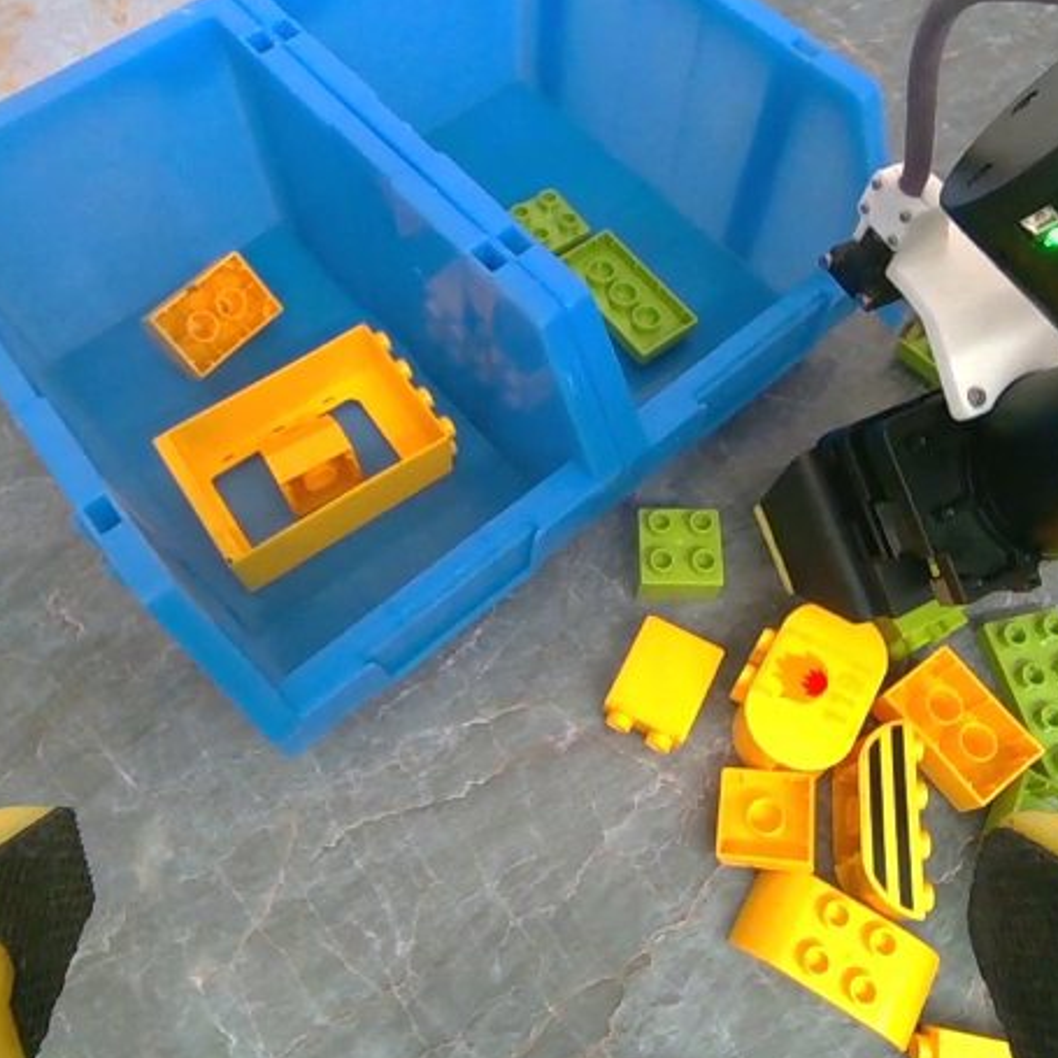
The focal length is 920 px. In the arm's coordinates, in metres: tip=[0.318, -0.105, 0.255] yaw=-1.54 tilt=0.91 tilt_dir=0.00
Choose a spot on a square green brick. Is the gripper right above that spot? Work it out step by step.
Square green brick: pixel (682, 547)
Where the gripper would land: (516, 929)
Offset right in the picture: about 0.064 m
Offset up in the picture: about 0.134 m
Picture right, in the arm's axes = (cos(yaw), sin(yaw)) = (cos(-1.54), sin(-1.54)) = (0.031, -1.000)
Picture up, in the arm's axes = (-sin(yaw), cos(yaw)) = (1.000, 0.031)
Move = offset right * picture right + offset up * picture up = 0.064 * (0.031, -1.000) + 0.134 * (1.000, 0.031) = (0.136, -0.060) m
New position = tip + move = (0.318, -0.105) + (0.136, -0.060) = (0.454, -0.165) m
Distance to move = sqrt(0.136^2 + (-0.060)^2) = 0.149 m
Lined up (within 0.02 m)? 0.149 >= 0.02, so no
